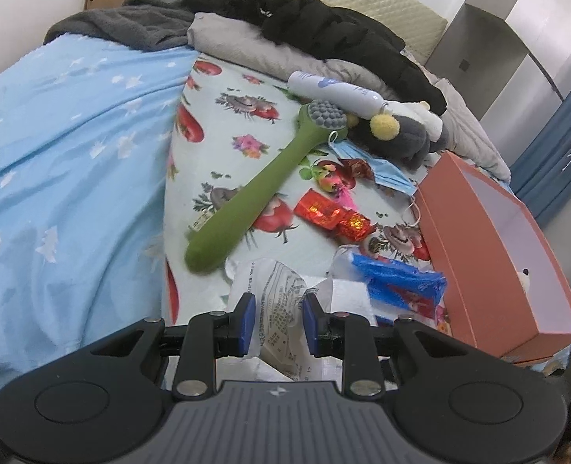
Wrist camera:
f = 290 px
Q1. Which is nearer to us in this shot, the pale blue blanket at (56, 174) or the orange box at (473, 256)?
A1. The pale blue blanket

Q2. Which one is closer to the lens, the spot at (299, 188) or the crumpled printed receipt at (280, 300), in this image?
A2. The crumpled printed receipt at (280, 300)

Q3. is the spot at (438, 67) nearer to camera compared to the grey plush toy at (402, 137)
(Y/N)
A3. N

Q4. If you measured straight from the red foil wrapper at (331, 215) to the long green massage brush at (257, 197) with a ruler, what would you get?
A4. 0.104 m

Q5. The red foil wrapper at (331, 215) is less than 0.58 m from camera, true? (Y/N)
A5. Y

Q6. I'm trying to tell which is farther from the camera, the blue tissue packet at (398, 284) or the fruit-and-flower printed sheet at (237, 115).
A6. The fruit-and-flower printed sheet

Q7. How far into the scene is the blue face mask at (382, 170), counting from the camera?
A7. 0.513 m

